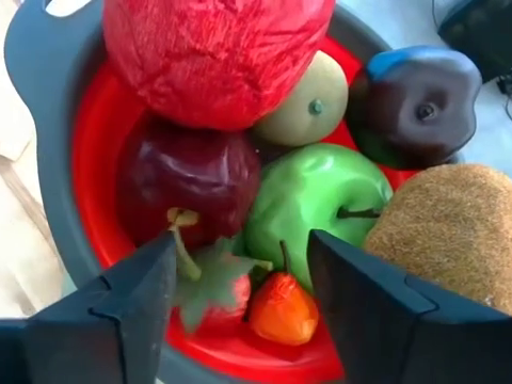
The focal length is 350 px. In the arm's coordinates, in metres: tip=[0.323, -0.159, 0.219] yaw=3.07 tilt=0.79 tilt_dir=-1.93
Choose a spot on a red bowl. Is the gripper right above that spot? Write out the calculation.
Red bowl: at (80, 160)
Going straight down, the gripper lands at: (219, 268)
Error right in the image ≈ -0.057 m
Error up in the image ≈ 0.036 m
Image right, in the arm's axes = (cos(yaw), sin(yaw)) = (cos(3.07), sin(3.07)) = (-0.997, 0.072)
Image up, in the arm's axes = (-sin(yaw), cos(yaw)) = (-0.072, -0.997)
Move = error right × image right + error up × image up = -0.057 × (-0.997, 0.072) + 0.036 × (-0.072, -0.997) = (0.054, -0.040) m
Target = tip + move = (0.323, -0.159) + (0.054, -0.040) = (0.377, -0.199) m
Distance to move = √(0.054² + (-0.040)²) = 0.067 m
Lined up (within 0.02 m)? 0.067 ≥ 0.02, so no
